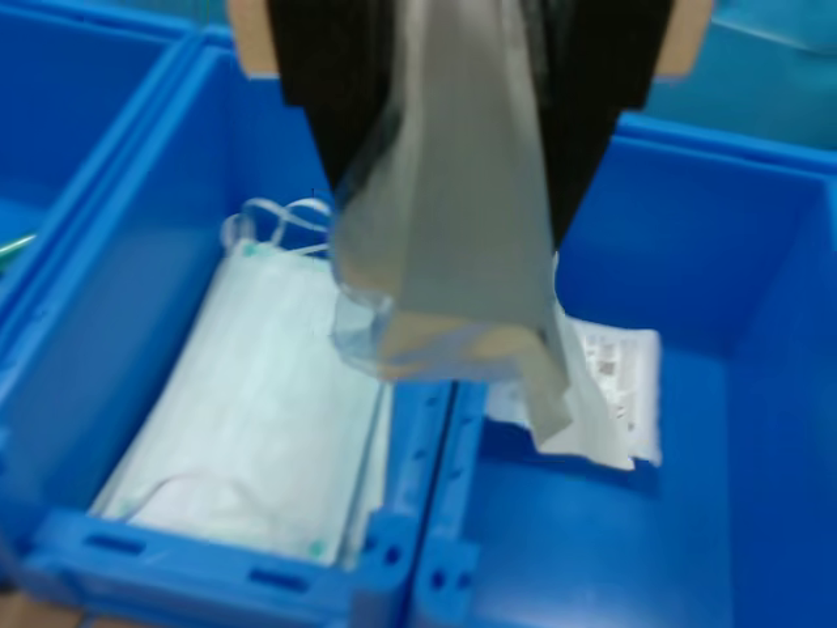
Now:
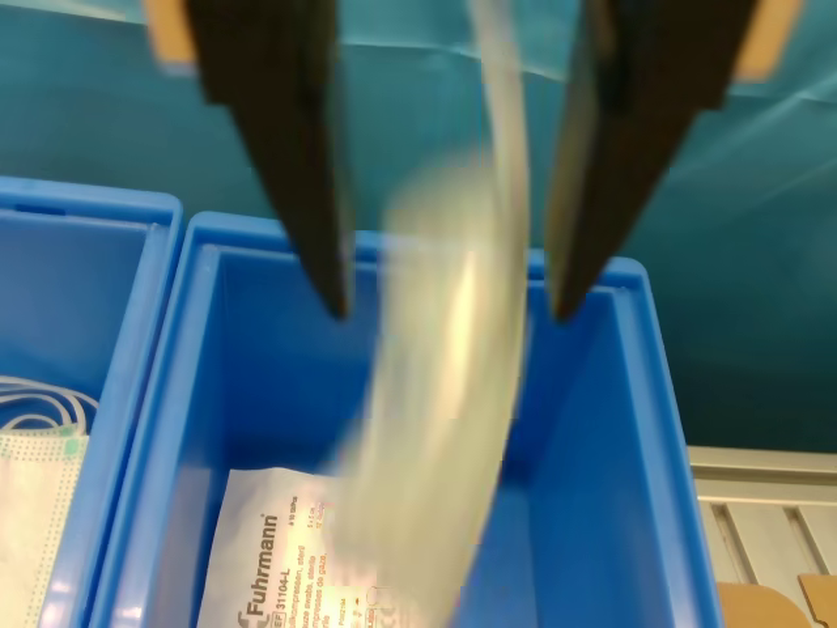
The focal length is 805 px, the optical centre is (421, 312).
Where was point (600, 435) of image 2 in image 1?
[801, 288]
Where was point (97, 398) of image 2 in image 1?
hidden
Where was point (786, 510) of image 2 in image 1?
out of view
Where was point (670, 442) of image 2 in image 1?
out of view
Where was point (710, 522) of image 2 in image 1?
out of view
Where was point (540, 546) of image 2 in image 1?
[735, 396]
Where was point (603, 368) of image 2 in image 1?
[808, 239]
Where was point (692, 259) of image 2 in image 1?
out of view
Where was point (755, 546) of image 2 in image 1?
out of view
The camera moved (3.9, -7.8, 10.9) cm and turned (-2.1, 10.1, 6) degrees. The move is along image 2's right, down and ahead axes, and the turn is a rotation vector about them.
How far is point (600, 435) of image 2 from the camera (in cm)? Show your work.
In image 1: (801, 288)
Lens distortion: small
Without the rotation = (801, 288) rotated by (2.1, -10.1, -6) degrees = (634, 231)
Disparity in y = 231 - 435 = -204 px
Pixels from centre = 231 - 312 = -81 px
Depth = (focal length * move down - pixels from centre * move ahead) / disparity = (805 * (-7.8) - (-81) * 10.9) / (-204) = (-6279 - (-882.9)) / (-204) = -5396.1 / (-204) = 26.5 cm
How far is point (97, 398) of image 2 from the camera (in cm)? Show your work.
In image 1: hidden, so can't triangulate
Estimated depth ≈ 33.7 cm
